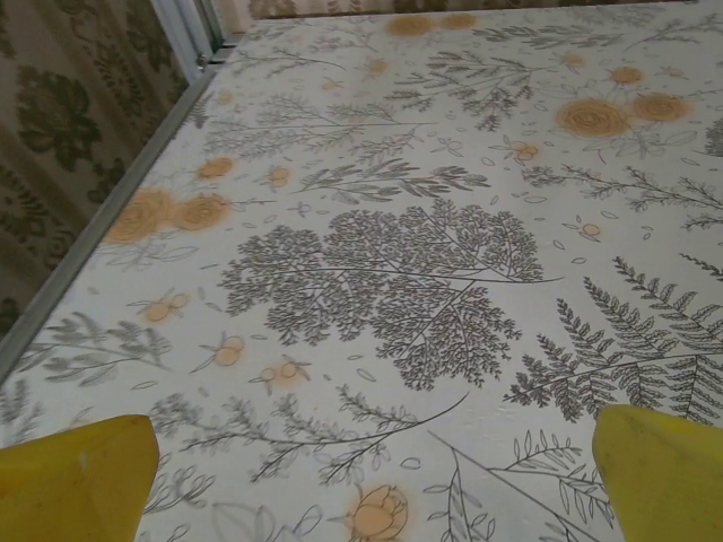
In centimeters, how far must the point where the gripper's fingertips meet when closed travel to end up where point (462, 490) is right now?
7.9

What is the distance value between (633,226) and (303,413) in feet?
0.587

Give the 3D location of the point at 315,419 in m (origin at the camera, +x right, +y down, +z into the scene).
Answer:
(-0.020, 0.059, 0.175)

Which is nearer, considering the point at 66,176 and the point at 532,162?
the point at 532,162

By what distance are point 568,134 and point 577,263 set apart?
0.098 m

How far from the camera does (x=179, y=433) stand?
0.582ft

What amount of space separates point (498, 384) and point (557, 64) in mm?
247

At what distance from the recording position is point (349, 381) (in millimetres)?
183

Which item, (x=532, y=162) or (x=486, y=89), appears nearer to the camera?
(x=532, y=162)

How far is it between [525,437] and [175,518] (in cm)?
13.1

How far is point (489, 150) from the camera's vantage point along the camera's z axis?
260 millimetres

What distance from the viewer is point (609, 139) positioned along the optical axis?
0.254 meters

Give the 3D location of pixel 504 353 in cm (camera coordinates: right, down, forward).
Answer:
(5.7, 3.4, 18.1)

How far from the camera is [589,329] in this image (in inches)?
7.23

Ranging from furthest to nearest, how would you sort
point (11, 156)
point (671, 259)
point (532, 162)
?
point (11, 156) > point (532, 162) > point (671, 259)

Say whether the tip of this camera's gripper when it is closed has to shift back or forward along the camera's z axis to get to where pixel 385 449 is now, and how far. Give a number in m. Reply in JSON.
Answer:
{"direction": "forward", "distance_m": 0.071}

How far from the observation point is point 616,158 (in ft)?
0.799

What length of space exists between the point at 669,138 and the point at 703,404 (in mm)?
161

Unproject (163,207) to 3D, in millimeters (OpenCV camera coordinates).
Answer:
(-122, -39, 265)

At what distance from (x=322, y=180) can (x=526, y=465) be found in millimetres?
183

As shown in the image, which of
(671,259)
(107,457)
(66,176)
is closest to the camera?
(107,457)

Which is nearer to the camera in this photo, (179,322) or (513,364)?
(513,364)

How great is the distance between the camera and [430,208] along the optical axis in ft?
0.778

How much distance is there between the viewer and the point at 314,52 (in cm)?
35.9

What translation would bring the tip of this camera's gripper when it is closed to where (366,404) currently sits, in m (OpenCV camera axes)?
(-0.001, 0.019, 0.082)

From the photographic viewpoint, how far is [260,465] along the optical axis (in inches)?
6.54

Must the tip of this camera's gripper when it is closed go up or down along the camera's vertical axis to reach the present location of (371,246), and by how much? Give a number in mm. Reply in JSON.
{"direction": "up", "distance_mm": 47}
